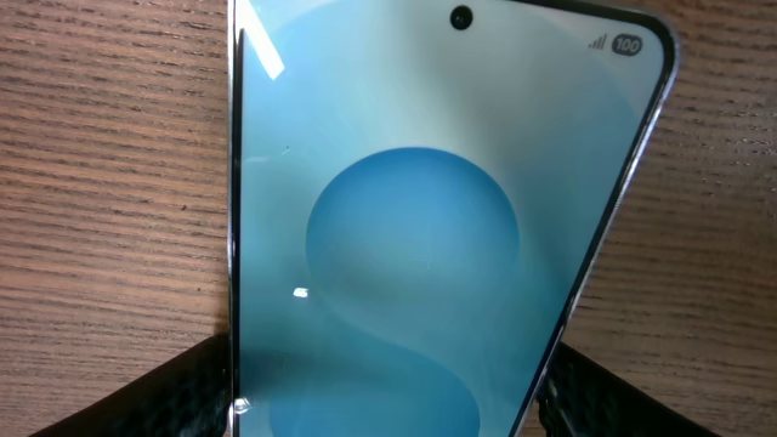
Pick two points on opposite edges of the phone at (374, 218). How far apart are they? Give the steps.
Physical size ≈ 7.4 cm
Edges: (230, 218), (610, 218)
Size in the image = 610 − 230 = 380 px
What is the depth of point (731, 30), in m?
0.069
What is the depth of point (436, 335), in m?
0.085
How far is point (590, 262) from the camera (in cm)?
8.6
